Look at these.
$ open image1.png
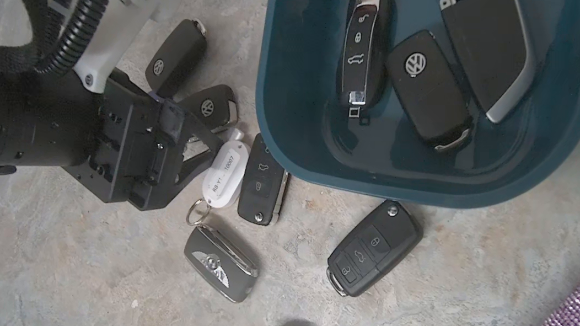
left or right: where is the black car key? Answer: right
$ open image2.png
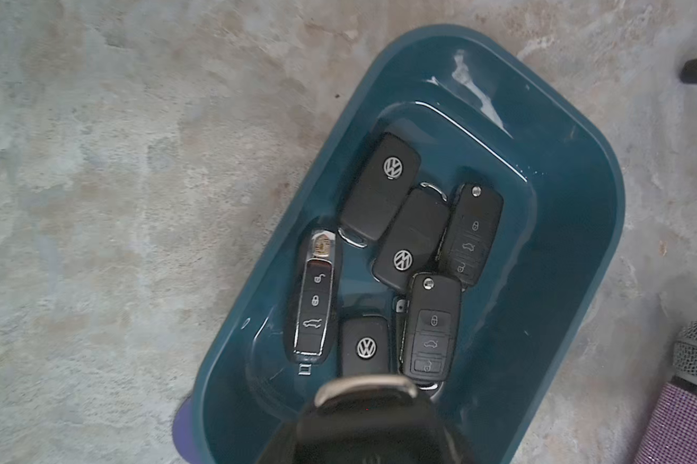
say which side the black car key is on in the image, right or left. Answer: right
